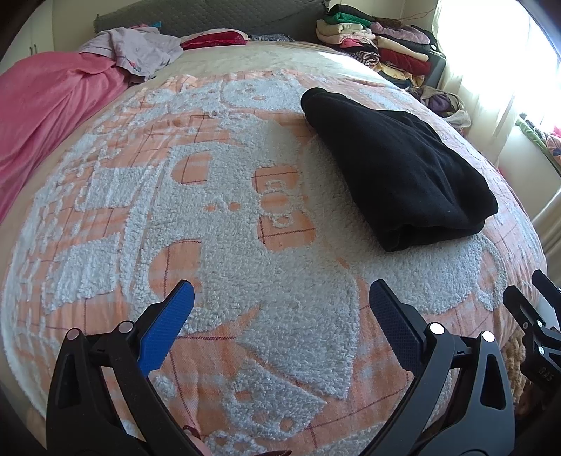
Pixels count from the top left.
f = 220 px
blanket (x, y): 210,246
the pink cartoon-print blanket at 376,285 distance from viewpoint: Not in view.
